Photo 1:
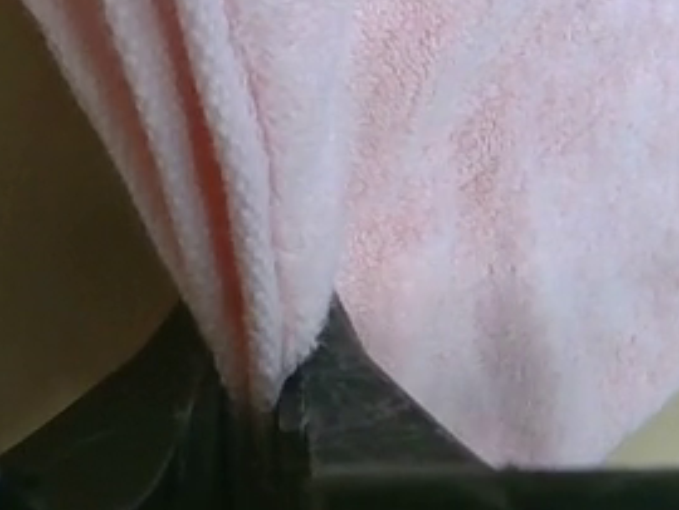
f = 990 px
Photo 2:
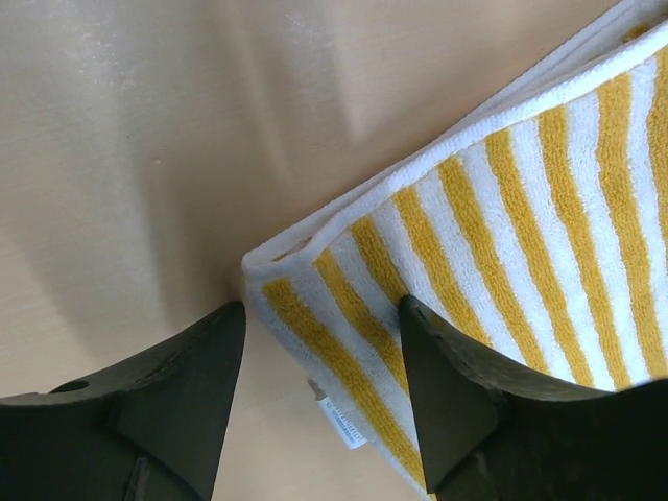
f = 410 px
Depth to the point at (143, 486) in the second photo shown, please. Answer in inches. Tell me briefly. It's about 2.8 inches away.
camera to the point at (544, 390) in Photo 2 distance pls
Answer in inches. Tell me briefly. That's 2.6 inches.
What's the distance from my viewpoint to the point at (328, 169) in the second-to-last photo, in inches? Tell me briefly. Around 4.9 inches.
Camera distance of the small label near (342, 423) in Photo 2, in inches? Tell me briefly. Its depth is about 7.4 inches.
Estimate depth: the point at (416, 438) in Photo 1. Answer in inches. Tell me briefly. Its depth is about 3.4 inches.
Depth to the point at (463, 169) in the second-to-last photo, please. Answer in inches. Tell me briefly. I'd estimate 7.2 inches.
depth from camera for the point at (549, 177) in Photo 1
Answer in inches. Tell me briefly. Looks like 8.1 inches.
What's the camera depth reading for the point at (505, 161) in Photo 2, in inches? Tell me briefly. The camera is 5.6 inches from the point at (505, 161) in Photo 2.
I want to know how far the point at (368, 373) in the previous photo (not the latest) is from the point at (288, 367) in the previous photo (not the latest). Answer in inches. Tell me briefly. I get 0.3 inches.
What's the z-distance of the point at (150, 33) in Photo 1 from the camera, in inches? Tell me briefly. Roughly 4.0 inches.
